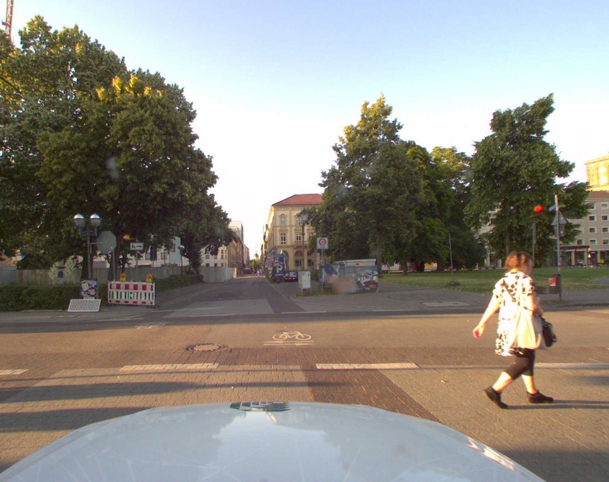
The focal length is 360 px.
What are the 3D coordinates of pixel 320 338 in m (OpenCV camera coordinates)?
(0.27, 1.89, 7.03)

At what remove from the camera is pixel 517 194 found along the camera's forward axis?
20.0 meters

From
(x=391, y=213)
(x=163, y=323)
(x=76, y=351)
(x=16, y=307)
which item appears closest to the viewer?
(x=76, y=351)

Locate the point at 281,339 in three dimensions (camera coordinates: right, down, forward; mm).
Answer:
(-493, 1899, 6927)

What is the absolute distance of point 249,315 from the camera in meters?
10.6

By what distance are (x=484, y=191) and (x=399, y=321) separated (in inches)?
557

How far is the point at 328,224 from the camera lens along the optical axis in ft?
186

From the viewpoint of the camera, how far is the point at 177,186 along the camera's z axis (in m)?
16.7

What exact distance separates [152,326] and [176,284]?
21.3m

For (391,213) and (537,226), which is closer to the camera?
(537,226)

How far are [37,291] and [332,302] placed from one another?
38.5 feet

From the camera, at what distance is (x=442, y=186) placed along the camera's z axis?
3995 centimetres

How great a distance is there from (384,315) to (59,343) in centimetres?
816

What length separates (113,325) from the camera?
29.0 ft

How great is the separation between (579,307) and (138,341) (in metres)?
12.9

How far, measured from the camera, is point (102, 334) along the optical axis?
295 inches

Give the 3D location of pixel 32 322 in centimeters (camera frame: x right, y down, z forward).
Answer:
(-880, 257, 1037)

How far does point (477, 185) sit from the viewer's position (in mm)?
20843

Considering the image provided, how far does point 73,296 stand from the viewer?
13.1 meters

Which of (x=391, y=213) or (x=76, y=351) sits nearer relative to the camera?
(x=76, y=351)

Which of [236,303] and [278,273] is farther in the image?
[278,273]

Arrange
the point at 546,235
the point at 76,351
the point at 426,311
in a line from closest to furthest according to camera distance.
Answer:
the point at 76,351
the point at 426,311
the point at 546,235

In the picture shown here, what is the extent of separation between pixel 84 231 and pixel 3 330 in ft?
19.3
